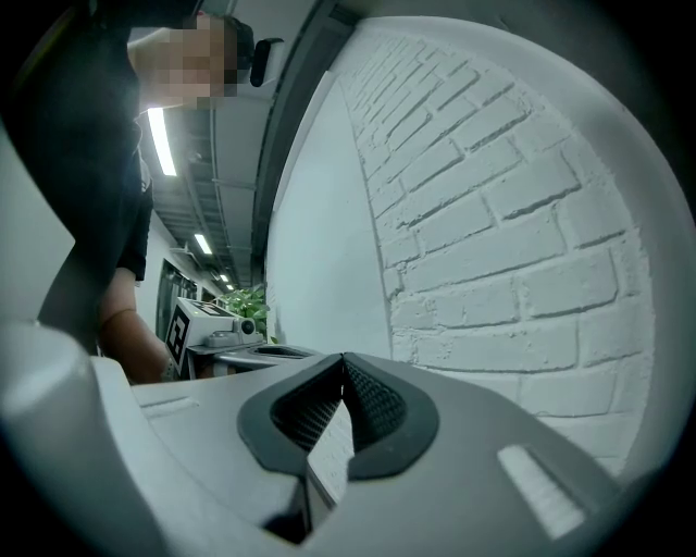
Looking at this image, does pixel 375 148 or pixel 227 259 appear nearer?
pixel 375 148

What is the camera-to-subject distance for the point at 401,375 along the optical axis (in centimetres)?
7.5

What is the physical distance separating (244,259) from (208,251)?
2.513ft

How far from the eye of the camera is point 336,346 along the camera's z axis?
499 mm

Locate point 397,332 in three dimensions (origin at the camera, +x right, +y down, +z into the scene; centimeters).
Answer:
(9.1, 10.7, 30.5)

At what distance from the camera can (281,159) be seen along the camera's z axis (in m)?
1.53

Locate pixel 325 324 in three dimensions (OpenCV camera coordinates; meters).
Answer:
(-0.088, 0.167, 0.564)

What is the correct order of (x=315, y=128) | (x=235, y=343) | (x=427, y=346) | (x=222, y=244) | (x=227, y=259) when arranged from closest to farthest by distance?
(x=235, y=343)
(x=427, y=346)
(x=315, y=128)
(x=222, y=244)
(x=227, y=259)

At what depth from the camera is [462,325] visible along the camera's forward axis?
206 mm

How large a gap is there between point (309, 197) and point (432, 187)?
0.70 m

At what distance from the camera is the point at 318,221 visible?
665 millimetres

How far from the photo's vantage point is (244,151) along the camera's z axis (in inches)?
50.24

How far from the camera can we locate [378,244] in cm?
35.9

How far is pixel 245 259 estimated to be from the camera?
3024 millimetres

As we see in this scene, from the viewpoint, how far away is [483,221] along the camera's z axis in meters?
0.18

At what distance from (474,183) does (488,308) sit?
18.0cm

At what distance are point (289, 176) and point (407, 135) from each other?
4.531 ft

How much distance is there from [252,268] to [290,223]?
2797 mm

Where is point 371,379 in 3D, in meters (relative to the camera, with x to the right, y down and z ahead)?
(0.011, 0.054, 0.079)

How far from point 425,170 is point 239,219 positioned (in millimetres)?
2613

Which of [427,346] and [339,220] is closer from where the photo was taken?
[427,346]

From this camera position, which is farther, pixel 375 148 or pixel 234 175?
pixel 234 175

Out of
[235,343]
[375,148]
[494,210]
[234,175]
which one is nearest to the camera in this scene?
[235,343]
